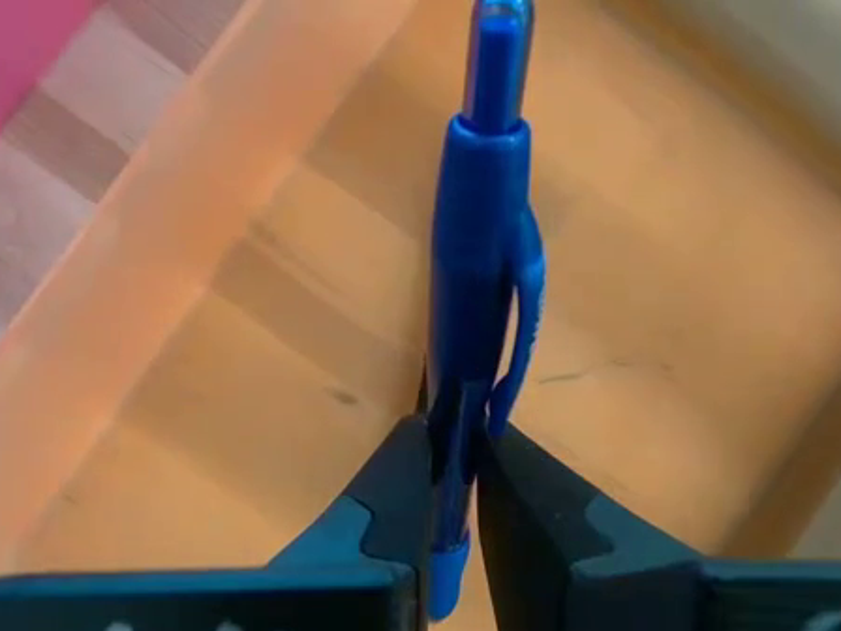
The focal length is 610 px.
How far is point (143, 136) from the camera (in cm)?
17.0
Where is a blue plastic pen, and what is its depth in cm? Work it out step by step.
Location: (481, 282)
Endpoints: (432, 309), (541, 312)
Span in pixels = √((541 - 432)² + (312 - 309)²) = 109 px
True span ≈ 1.5 cm
Distance = focal length · true span / span in pixels = 610 · 1.5 / 109 = 8.4 cm
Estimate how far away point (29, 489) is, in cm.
17.0
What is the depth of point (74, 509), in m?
0.171
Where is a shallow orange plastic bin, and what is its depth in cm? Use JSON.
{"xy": [222, 338], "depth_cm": 17.3}
